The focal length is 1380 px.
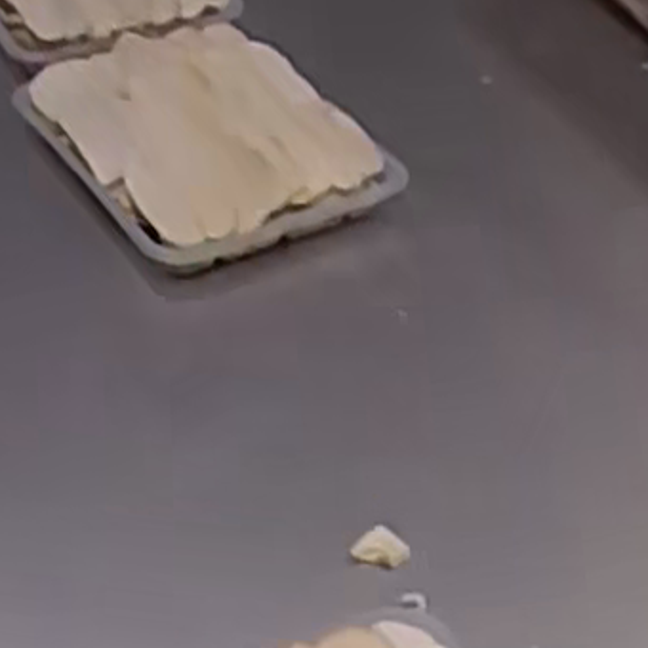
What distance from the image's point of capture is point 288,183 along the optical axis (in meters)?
0.652

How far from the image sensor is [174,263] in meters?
0.626

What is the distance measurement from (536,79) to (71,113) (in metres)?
0.276

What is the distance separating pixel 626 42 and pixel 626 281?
0.175m

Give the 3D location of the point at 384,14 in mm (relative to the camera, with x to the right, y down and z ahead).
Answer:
(34, -178, 806)

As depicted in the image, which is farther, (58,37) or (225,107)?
(58,37)

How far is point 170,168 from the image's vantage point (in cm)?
66.4

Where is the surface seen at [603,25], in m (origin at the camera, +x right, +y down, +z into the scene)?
(0.159, -0.171, 0.811)

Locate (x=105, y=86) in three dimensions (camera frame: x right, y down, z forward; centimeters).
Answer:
(-11.2, -12.1, 70.5)

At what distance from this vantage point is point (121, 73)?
703 millimetres

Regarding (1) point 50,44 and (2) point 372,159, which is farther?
(1) point 50,44

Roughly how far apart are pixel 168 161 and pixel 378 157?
10.1cm

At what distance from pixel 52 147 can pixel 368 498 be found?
0.874 ft

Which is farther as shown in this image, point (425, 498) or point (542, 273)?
point (542, 273)

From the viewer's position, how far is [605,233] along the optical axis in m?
0.712

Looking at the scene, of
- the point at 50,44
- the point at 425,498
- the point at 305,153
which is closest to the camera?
the point at 425,498

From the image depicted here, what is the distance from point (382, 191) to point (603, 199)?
14.6 centimetres

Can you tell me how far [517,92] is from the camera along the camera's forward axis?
2.654 feet

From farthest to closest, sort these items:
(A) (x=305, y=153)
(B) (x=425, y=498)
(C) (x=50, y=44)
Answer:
(C) (x=50, y=44) > (A) (x=305, y=153) > (B) (x=425, y=498)

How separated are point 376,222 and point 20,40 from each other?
0.833 feet

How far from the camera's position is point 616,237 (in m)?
0.706

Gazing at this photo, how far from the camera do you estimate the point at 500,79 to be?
81.8cm

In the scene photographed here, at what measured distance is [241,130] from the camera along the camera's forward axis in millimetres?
681
